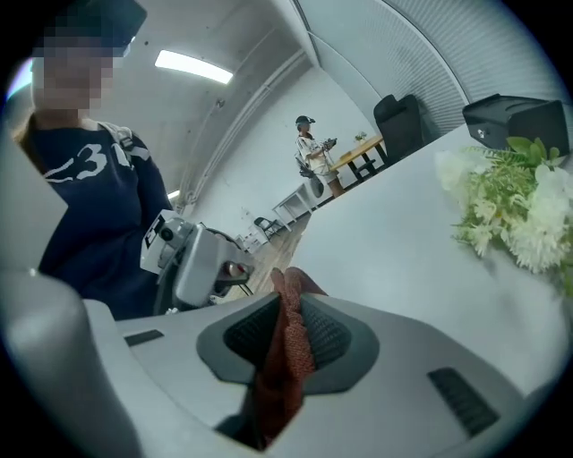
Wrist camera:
<question>What is the range offset of the point at column 230, row 197 behind the point at column 297, row 116, in m?</question>
<answer>1.35 metres.</answer>
<question>How far is the point at column 281, row 128 from where the picture was taken, in m?</question>
<answer>2.54 metres.</answer>
<question>Determine whether the point at column 358, row 125 is positioned farther from the camera than the point at column 249, row 233.</question>
<answer>No.</answer>
<question>I'd like the distance from the camera to the point at column 215, row 110. (in m)</question>
<answer>2.10 metres.</answer>
<question>Let me know the depth of the point at column 360, row 135. (in m)</question>
<answer>1.58 metres.</answer>
<question>What's the as-the-crow-flies distance from the point at column 297, row 116 to the point at column 281, row 128, in m?</question>
<answer>0.42 metres.</answer>
